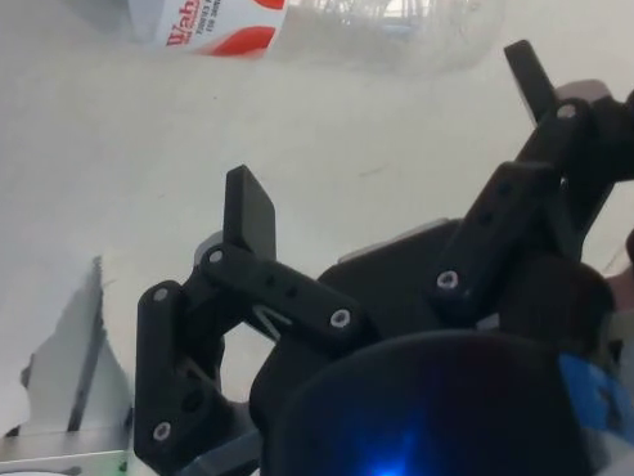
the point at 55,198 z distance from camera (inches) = 16
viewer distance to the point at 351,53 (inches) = 15
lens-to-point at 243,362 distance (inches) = 22
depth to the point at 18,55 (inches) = 14
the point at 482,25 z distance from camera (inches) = 14
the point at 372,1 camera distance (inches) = 13
